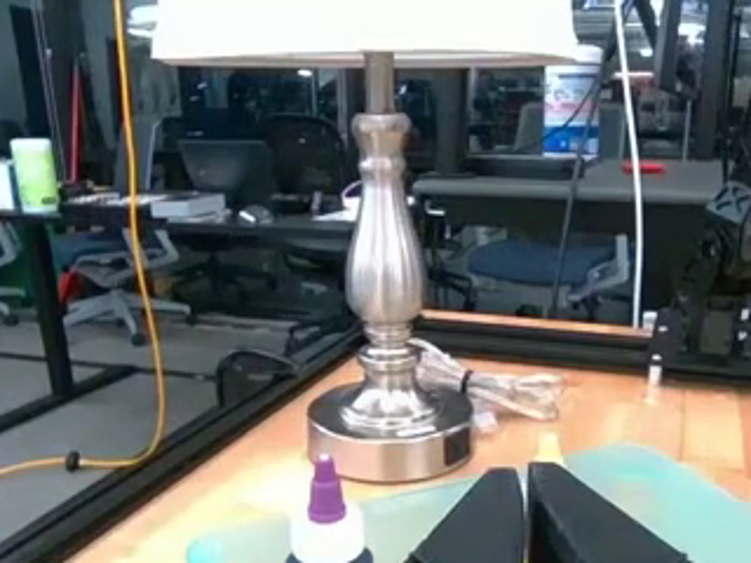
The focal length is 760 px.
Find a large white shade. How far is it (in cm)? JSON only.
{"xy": [296, 1], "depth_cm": 46.9}
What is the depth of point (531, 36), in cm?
47.8
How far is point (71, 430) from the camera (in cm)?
226.5
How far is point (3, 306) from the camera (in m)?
3.26
